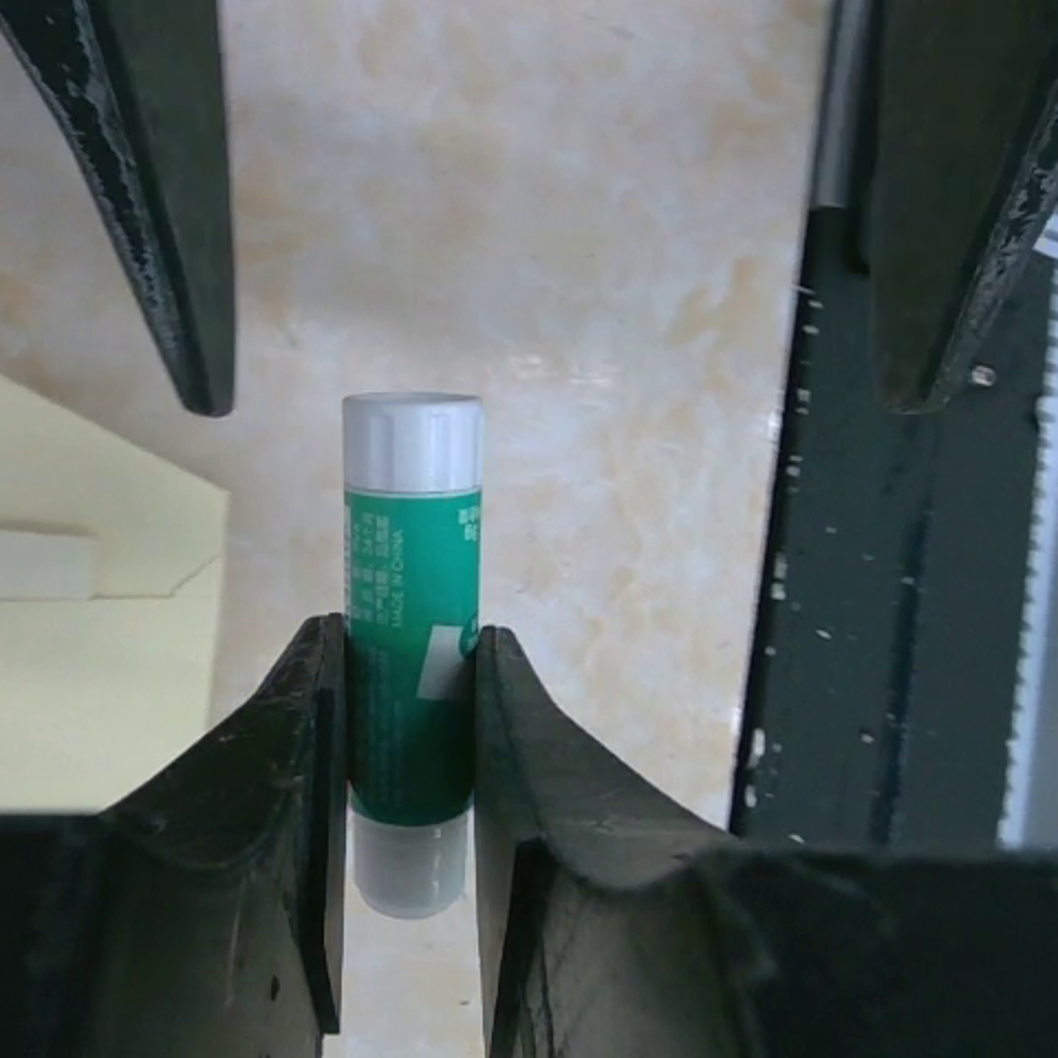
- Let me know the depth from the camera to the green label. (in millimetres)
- Approx. 128 mm.
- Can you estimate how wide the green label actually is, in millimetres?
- Approx. 17 mm.
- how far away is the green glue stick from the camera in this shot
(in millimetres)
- Approx. 126 mm.
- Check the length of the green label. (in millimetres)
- Approx. 45 mm.
